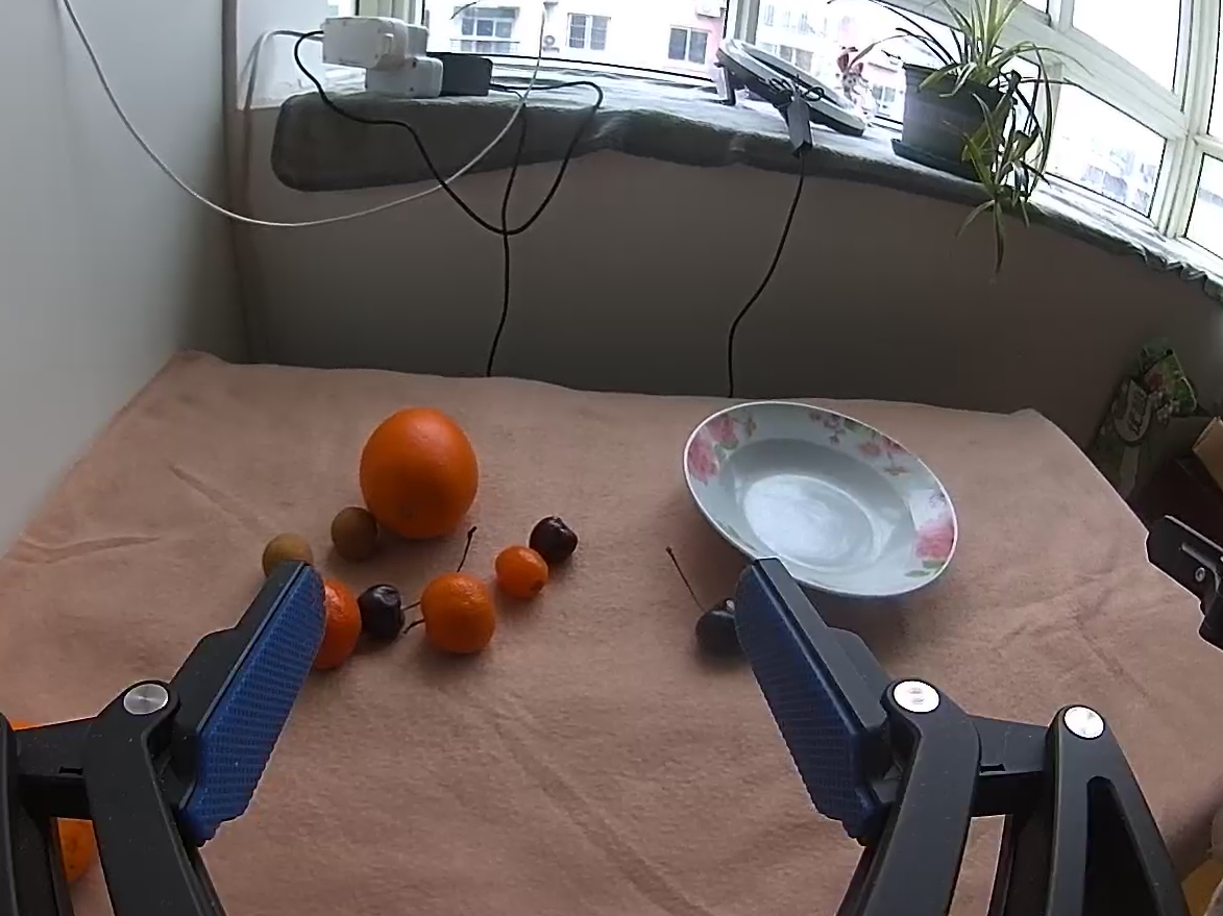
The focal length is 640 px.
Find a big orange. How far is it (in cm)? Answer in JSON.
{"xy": [418, 468], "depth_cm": 31.8}
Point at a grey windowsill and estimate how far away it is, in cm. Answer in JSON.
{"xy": [656, 120], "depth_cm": 52.3}
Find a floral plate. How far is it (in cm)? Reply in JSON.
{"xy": [806, 487], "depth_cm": 39.1}
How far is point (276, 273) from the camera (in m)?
0.593
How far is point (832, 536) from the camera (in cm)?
35.2
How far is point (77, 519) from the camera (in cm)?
31.0
